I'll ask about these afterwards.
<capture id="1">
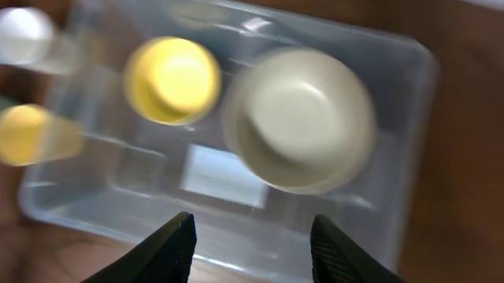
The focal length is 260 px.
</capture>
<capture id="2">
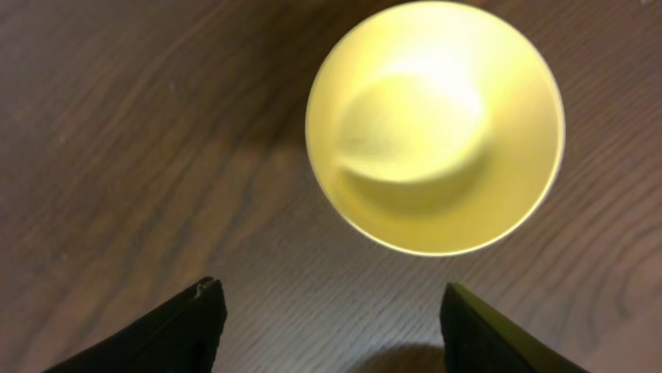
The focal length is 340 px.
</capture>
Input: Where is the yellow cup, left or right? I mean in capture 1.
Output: Left.
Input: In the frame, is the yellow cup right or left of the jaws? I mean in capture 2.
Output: Right.
